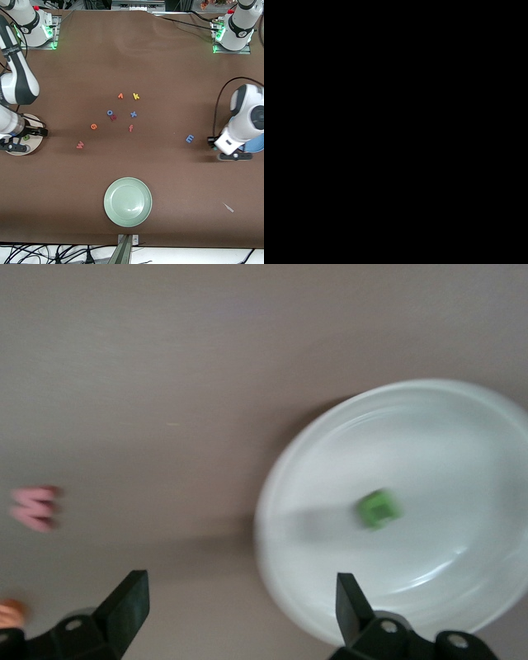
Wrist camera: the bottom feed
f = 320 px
Say how far the tool tip is from the beige plate at (x=429, y=462). No need to be exact. Reply in plain English.
Answer: The distance separating the beige plate at (x=429, y=462) from the fingertips is 15 cm.
